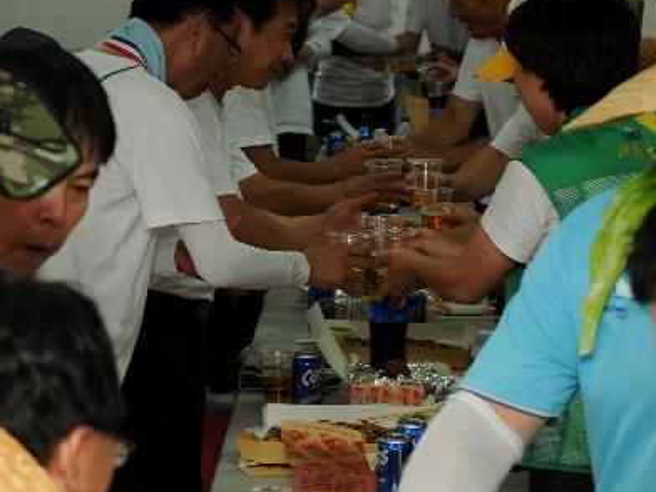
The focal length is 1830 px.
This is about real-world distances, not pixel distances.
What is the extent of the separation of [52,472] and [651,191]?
89 centimetres

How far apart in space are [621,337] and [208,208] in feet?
5.89

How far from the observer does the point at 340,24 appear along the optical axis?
979cm

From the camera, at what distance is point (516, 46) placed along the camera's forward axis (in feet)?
13.7

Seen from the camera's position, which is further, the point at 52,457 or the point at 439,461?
the point at 439,461

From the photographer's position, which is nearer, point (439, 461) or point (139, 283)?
point (439, 461)

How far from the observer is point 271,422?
3.87 metres

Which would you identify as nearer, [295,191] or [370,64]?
[295,191]

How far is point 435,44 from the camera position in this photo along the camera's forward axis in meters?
10.6

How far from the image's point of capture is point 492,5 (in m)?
7.07

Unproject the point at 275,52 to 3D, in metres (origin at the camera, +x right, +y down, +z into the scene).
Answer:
(-0.15, -0.55, 5.24)

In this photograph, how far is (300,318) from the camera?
523 centimetres

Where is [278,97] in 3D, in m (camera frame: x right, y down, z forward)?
(-0.23, -0.69, 8.51)

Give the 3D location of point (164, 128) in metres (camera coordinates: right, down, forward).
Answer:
(-0.36, -0.26, 3.99)

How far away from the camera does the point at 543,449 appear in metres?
3.56

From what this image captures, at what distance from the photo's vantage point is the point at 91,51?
13.8 feet

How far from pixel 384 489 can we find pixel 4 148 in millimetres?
1343

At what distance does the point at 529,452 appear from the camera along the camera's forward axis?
3574 mm

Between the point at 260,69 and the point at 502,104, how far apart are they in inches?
85.4

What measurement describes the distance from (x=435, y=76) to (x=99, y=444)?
717 cm

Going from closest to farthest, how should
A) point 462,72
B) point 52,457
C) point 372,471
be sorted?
point 52,457, point 372,471, point 462,72

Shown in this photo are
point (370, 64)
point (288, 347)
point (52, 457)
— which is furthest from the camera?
point (370, 64)

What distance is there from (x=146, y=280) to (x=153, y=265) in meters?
0.45
